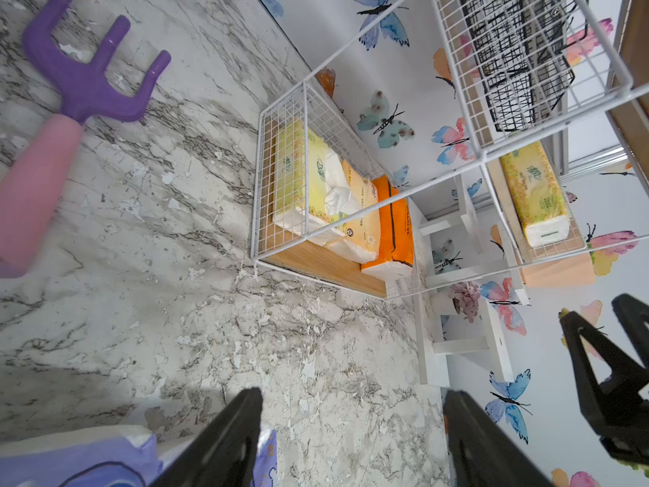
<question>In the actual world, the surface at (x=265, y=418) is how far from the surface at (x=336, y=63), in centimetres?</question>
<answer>I'd say 56.6 centimetres.</answer>
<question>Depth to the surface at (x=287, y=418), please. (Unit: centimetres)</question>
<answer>Somewhere near 29.0 centimetres.</answer>
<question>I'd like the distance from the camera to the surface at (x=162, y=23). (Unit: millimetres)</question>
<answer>299 millimetres from the camera.</answer>
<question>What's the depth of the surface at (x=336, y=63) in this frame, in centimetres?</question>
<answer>About 54.2 centimetres.</answer>
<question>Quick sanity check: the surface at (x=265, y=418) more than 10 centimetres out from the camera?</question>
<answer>yep</answer>
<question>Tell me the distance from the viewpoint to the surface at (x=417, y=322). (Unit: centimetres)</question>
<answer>Depth: 61.5 centimetres.</answer>
